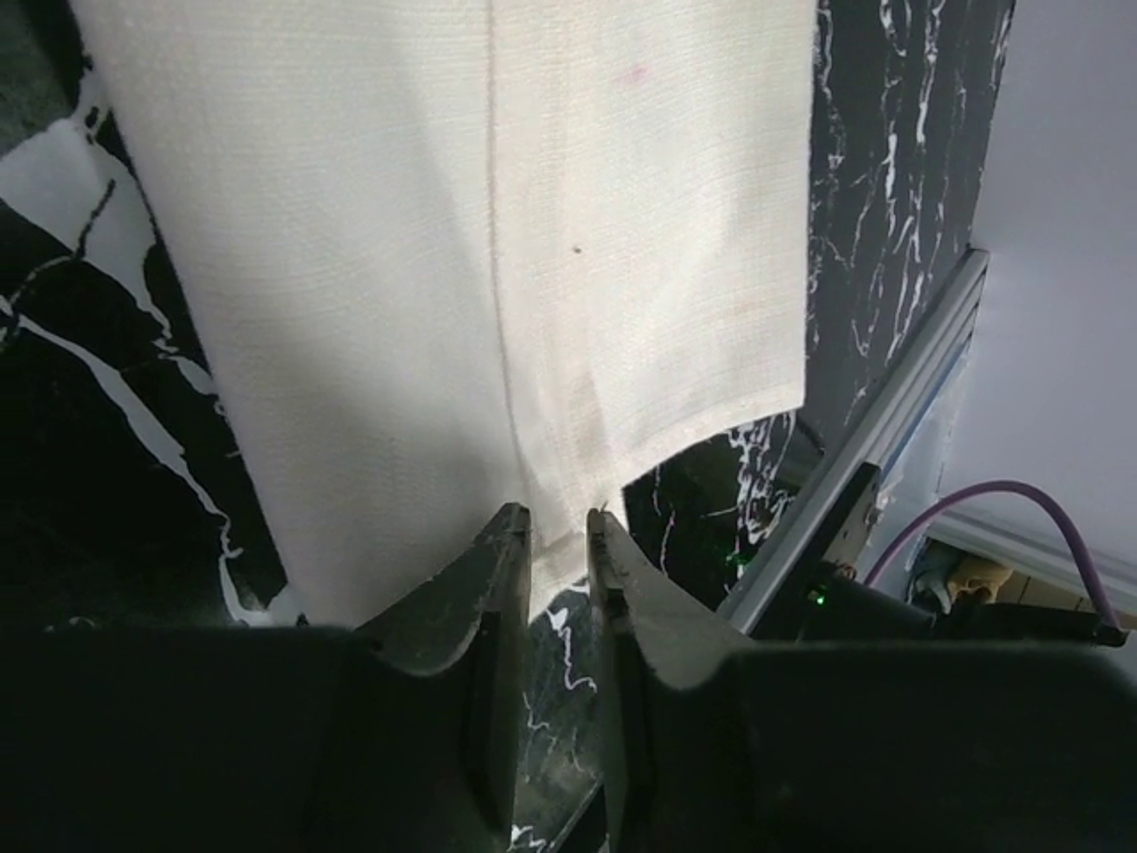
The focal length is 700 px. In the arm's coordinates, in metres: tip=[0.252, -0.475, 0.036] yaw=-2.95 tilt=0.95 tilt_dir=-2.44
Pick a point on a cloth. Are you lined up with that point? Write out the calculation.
Cloth: at (487, 239)
Spot straight below the gripper: (524, 505)
Offset right in the picture ≈ -0.007 m
Offset up in the picture ≈ 0.059 m
Picture right, in the arm's axes = (cos(yaw), sin(yaw)) = (cos(-2.95), sin(-2.95)) = (-0.982, -0.190)
Picture up, in the arm's axes = (-sin(yaw), cos(yaw)) = (0.190, -0.982)
Move = offset right × picture right + offset up × picture up = -0.007 × (-0.982, -0.190) + 0.059 × (0.190, -0.982) = (0.018, -0.057) m
Target = tip + move = (0.252, -0.475) + (0.018, -0.057) = (0.270, -0.532) m
Length of the move = √(0.018² + (-0.057)²) = 0.060 m
Lined up (within 0.02 m)? 0.060 ≥ 0.02, so no
